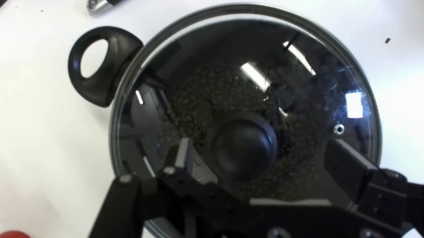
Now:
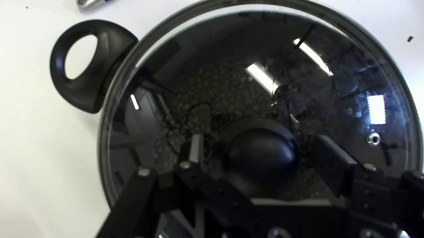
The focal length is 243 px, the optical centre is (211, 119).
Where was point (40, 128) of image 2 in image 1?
[55, 120]
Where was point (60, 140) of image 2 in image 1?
[73, 132]
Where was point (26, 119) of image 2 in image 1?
[42, 113]
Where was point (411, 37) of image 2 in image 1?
[389, 38]
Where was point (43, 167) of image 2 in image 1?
[59, 155]
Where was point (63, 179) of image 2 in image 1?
[76, 166]
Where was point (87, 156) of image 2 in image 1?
[97, 145]
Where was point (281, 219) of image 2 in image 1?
on the gripper
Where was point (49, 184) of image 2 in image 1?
[63, 170]
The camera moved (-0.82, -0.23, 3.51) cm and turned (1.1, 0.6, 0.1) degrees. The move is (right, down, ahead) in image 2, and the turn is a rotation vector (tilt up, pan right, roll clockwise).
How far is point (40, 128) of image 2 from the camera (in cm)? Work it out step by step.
In image 1: (55, 120)
Lens distortion: small
With the camera's turn undone = (55, 120) rotated by (-1.1, -0.6, -0.1) degrees = (51, 125)
Disparity in x = 51 - 40 = 11 px
Pixels from centre = 51 - 211 = -160 px
Depth = (focal length * move right - pixels from centre * move ahead) / disparity = (243 * (-0.82) - (-160) * 3.51) / 11 = (-199.26 - (-561.6)) / 11 = 362.34 / 11 = 32.9 cm
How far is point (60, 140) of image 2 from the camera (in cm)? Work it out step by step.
In image 1: (73, 132)
Lens distortion: small
With the camera's turn undone = (73, 132) rotated by (-1.1, -0.6, -0.1) degrees = (69, 137)
Disparity in x = 69 - 60 = 9 px, too small to triangulate
Estimated depth ~ 32.0 cm
